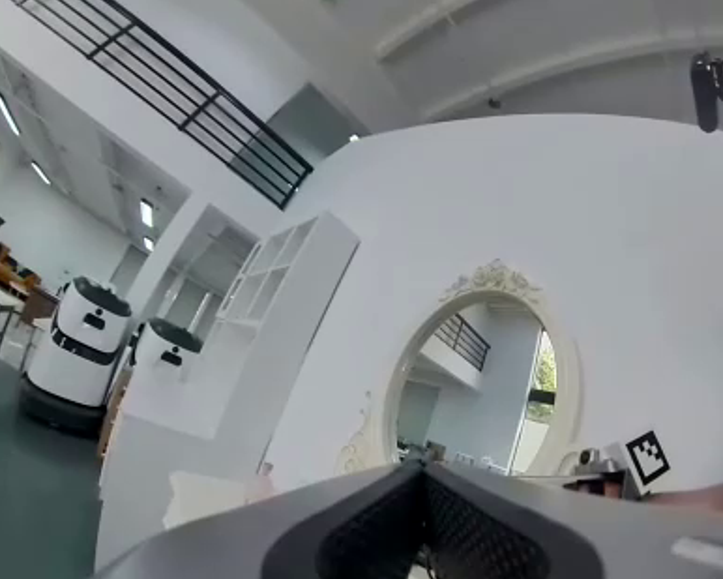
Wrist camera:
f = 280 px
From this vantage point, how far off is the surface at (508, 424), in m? 0.57 m
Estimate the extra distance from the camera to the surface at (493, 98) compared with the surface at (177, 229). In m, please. 1.01 m
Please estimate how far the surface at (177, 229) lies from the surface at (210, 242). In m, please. 1.54 m
